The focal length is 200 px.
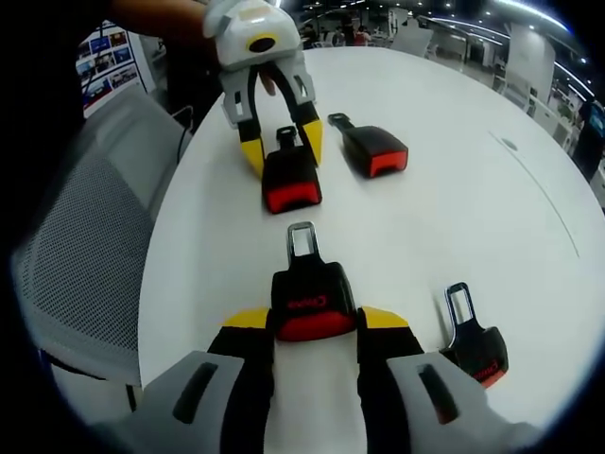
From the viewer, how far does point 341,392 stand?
0.296ft

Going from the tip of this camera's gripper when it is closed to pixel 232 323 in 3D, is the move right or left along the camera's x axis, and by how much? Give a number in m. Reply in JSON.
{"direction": "left", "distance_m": 0.042}

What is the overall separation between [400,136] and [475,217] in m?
0.147

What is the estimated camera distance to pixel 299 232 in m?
0.161

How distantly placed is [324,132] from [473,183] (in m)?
0.204

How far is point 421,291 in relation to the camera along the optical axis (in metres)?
0.121

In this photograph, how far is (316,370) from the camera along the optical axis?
102mm

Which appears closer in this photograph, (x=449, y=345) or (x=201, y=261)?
(x=449, y=345)

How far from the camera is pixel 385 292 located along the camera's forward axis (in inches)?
4.96

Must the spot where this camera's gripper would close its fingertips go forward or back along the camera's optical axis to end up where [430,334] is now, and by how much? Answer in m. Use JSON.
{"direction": "back", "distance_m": 0.024}

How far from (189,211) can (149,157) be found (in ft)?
0.611

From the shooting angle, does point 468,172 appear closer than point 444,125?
Yes

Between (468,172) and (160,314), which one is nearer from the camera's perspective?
(160,314)

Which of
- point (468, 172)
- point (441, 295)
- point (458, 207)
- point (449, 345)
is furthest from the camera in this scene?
point (468, 172)

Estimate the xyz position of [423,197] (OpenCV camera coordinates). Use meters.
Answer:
(0.111, -0.025, 0.169)

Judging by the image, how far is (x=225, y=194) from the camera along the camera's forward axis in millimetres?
210

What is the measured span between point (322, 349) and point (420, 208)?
0.467 feet

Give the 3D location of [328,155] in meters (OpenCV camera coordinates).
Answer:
(0.023, -0.078, 0.223)

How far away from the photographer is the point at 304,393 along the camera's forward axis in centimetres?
9.2

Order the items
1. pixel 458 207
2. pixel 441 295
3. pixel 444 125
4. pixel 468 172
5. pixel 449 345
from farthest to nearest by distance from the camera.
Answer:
pixel 444 125 → pixel 468 172 → pixel 458 207 → pixel 441 295 → pixel 449 345

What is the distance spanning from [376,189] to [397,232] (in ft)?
0.164

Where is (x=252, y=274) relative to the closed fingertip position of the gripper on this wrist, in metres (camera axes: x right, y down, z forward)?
(-0.048, -0.021, 0.023)

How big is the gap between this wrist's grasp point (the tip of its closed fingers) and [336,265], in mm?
37

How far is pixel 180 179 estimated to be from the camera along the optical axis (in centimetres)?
25.1

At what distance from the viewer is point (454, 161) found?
0.195 metres

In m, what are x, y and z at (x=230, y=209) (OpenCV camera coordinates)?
(-0.081, -0.014, 0.194)

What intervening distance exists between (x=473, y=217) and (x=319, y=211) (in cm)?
15.4
